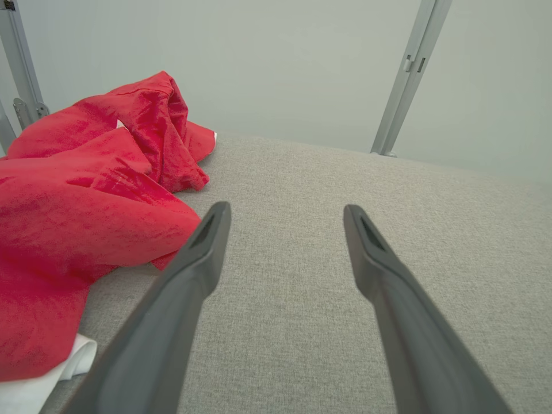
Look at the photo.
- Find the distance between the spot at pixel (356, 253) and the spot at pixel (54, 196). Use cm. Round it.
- 15 cm.
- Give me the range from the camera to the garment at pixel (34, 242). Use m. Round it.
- 0.15 m.
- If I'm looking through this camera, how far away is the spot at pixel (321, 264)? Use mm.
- 252 mm.
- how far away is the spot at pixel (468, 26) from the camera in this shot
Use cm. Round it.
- 59 cm.
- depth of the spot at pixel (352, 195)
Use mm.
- 342 mm.
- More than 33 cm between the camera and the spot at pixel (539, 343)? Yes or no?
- No.
